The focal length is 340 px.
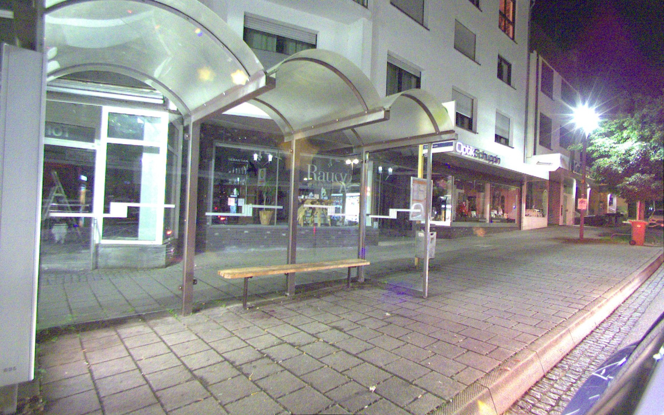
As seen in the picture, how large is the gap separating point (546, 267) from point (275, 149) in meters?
7.26

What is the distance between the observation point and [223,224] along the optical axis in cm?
887

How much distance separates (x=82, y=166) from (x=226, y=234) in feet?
34.1

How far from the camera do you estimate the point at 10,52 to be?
2.09 m

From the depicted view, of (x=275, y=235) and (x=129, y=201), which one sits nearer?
(x=129, y=201)

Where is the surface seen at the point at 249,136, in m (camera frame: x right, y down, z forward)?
(-2.09, -1.73, 9.15)

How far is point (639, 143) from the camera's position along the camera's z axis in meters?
13.6

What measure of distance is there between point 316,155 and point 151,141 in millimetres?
4851

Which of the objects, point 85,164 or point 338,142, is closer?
point 338,142

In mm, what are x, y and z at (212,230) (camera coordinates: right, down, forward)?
(-2949, 664, 8795)

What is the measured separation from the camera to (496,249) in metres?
10.6

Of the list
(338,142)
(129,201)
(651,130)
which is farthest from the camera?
(651,130)

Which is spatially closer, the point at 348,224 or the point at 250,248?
the point at 250,248

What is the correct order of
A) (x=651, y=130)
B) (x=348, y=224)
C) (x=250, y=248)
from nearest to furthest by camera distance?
(x=250, y=248)
(x=348, y=224)
(x=651, y=130)

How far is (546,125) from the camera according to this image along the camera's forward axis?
65.6 ft

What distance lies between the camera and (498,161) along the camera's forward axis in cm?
1356

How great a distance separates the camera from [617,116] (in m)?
15.6

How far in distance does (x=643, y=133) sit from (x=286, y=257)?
49.5 feet

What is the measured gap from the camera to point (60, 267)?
6282mm

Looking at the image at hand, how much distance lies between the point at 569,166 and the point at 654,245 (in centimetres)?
718

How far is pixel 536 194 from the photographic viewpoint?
2158cm

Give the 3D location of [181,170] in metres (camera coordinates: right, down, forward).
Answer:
(-3.45, -0.75, 8.10)

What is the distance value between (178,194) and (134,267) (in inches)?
80.6
